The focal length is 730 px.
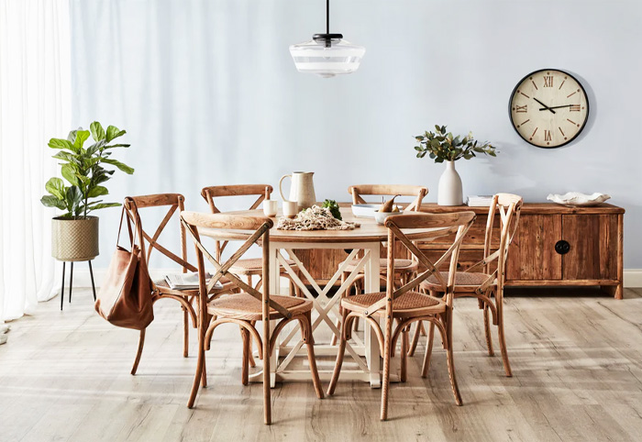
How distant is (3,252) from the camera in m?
4.25

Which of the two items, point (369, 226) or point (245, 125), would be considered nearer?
point (369, 226)

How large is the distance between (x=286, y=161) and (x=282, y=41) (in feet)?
2.75

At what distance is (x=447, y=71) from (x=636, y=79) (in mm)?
1305

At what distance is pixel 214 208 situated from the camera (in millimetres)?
3953

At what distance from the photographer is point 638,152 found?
509cm

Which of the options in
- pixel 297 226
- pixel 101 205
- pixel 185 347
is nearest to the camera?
pixel 297 226

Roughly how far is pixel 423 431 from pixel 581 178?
3092mm

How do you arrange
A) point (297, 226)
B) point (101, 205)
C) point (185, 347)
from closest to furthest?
point (297, 226) → point (185, 347) → point (101, 205)

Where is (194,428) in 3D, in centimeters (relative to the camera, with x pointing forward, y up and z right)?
(267, -76, -46)

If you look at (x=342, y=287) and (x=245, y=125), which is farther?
(x=245, y=125)

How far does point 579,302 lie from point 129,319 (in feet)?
9.97

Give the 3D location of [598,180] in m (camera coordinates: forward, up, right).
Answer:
(5.13, 0.29, 1.96)

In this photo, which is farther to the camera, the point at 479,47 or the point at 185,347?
the point at 479,47

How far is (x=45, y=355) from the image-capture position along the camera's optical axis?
3592mm

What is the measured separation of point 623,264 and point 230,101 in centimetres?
296

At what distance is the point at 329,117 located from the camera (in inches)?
202

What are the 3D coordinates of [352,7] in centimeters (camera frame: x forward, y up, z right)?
(504, 148, 22)

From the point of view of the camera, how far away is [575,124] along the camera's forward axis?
16.6ft

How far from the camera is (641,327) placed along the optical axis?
407 centimetres

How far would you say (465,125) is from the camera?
5.12m

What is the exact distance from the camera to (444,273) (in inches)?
145

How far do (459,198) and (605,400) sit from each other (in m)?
2.11
